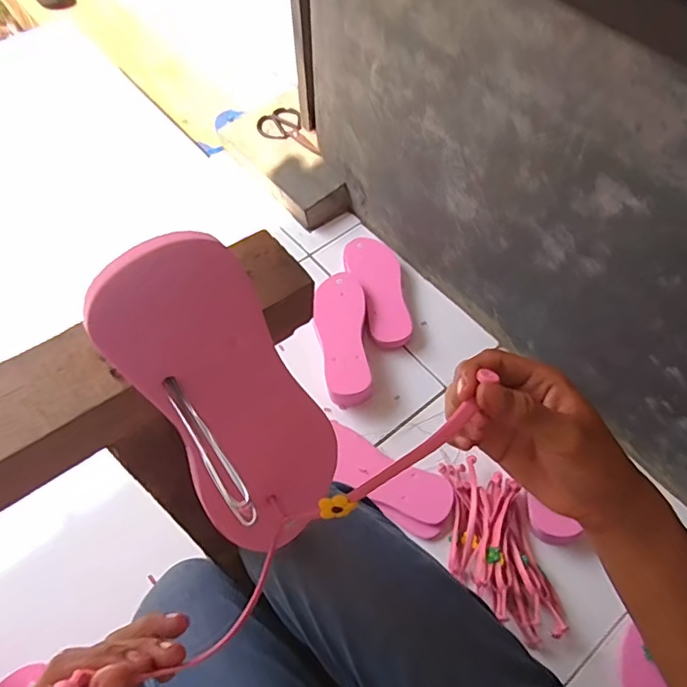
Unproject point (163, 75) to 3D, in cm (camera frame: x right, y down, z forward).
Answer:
(-58.1, -86.5, 167.4)

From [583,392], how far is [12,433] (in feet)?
2.572

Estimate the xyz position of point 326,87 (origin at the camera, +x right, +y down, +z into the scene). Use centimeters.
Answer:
(-3.0, -45.8, 92.6)

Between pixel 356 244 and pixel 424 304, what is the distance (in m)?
0.184

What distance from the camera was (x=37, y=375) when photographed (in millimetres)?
266

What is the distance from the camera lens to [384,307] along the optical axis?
3.067 feet

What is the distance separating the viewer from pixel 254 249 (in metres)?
0.313

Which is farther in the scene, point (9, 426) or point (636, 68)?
point (636, 68)

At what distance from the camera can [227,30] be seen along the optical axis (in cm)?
168.3

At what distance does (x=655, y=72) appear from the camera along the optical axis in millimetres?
500

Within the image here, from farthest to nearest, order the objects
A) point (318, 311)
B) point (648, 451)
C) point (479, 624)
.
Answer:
point (318, 311) > point (648, 451) > point (479, 624)

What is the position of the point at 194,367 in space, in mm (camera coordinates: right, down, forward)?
(-77, 12, 268)

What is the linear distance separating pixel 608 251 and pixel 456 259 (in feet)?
0.962

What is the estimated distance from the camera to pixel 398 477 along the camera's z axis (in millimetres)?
778

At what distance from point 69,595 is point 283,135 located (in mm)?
948

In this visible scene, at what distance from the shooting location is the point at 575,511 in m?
0.334

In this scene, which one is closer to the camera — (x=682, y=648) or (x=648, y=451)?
(x=682, y=648)

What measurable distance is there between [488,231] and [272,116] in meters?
0.623

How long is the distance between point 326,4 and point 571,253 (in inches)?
21.29

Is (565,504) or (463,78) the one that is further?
(463,78)

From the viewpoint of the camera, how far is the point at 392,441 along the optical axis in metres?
0.844

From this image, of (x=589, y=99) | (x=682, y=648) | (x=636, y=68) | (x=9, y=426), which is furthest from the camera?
(x=589, y=99)

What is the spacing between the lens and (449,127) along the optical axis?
0.754 m
